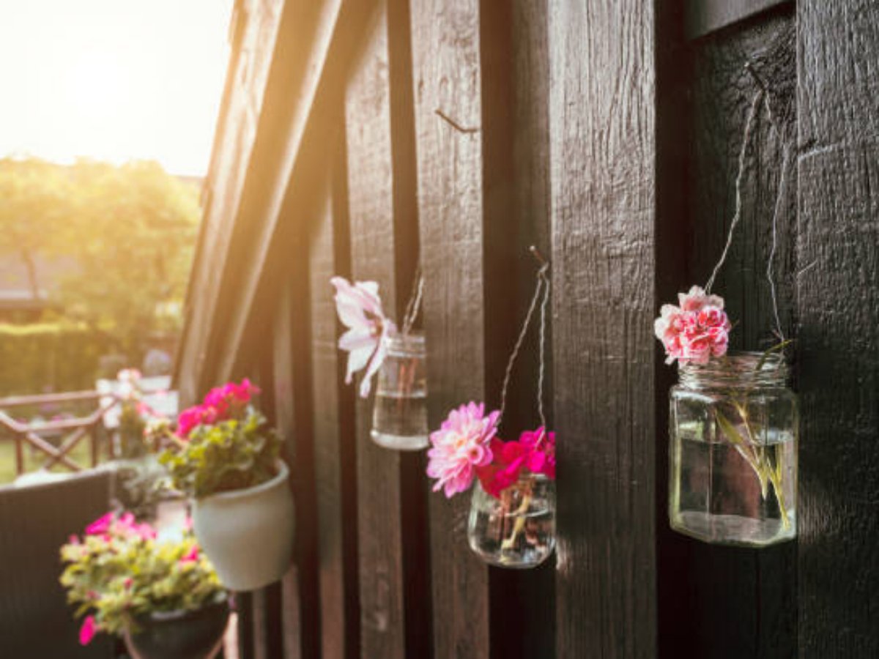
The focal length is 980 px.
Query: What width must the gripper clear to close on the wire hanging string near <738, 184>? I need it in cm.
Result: 0.2
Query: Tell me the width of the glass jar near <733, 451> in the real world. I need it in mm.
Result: 77
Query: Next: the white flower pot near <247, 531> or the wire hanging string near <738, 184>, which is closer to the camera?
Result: wire hanging string
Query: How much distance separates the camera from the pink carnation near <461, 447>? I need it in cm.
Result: 73.7
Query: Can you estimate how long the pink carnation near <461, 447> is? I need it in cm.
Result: 7.6
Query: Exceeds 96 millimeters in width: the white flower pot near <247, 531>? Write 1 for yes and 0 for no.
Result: 1
